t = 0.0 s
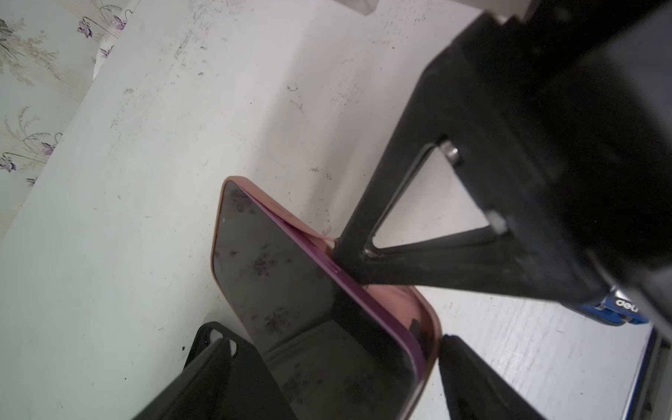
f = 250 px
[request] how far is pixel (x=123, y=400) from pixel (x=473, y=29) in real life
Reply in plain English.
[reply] The actual distance between pixel (x=473, y=29) and pixel (x=123, y=400) is close to 40.1 cm.
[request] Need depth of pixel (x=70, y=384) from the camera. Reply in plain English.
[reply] Pixel (x=70, y=384) has a depth from the camera of 29.0 cm.
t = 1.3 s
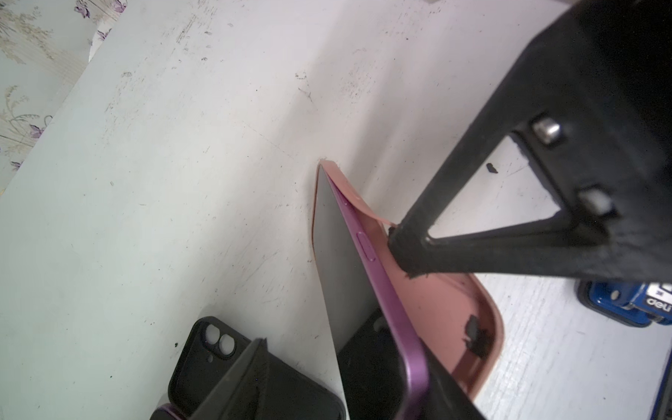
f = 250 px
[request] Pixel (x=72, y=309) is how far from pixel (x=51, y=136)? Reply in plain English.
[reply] The straight-line distance between pixel (x=51, y=136) and pixel (x=72, y=309) is 25.8 cm.
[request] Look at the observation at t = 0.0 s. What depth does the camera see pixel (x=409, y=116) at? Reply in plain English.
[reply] The estimated depth of pixel (x=409, y=116) from the camera is 7.2 cm.
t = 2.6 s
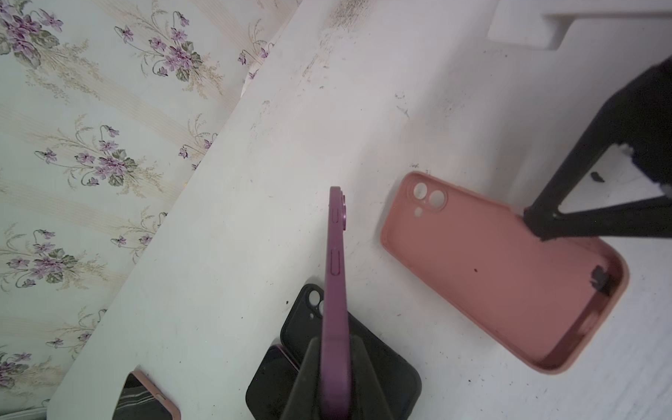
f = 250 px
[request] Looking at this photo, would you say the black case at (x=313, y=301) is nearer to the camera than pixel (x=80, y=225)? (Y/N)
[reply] Y
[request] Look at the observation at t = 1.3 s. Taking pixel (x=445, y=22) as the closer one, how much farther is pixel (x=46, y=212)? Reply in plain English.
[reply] Relative to pixel (x=445, y=22), pixel (x=46, y=212) is further back by 8.3 cm.
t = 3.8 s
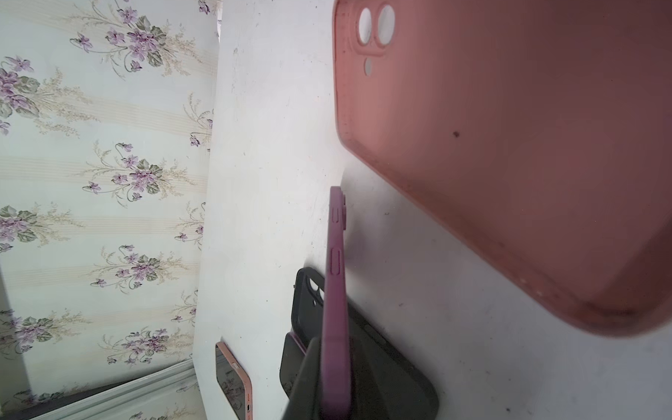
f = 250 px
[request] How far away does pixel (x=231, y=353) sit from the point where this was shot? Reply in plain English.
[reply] The image puts pixel (x=231, y=353) at a depth of 45.0 cm.
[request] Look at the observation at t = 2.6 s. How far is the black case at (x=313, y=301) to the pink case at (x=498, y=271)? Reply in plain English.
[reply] Between the black case at (x=313, y=301) and the pink case at (x=498, y=271), the distance is 19.1 cm.
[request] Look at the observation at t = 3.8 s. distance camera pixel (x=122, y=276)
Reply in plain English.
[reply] Along the camera's viewing axis, pixel (x=122, y=276) is 56.8 cm out.
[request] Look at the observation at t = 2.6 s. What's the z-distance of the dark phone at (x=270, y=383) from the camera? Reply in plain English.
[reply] Along the camera's viewing axis, the dark phone at (x=270, y=383) is 28.2 cm out.
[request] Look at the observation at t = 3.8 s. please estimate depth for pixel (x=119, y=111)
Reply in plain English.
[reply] Looking through the camera, pixel (x=119, y=111) is about 46.2 cm away.
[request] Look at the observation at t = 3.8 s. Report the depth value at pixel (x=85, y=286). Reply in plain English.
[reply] Pixel (x=85, y=286) sits 53.8 cm from the camera.
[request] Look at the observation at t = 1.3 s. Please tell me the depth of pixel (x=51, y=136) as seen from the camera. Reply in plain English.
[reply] Seen from the camera, pixel (x=51, y=136) lies at a depth of 37.2 cm.
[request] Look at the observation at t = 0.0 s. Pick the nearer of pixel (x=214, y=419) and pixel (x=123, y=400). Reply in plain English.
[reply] Weighing pixel (x=214, y=419) against pixel (x=123, y=400) for camera distance, the nearer is pixel (x=214, y=419).
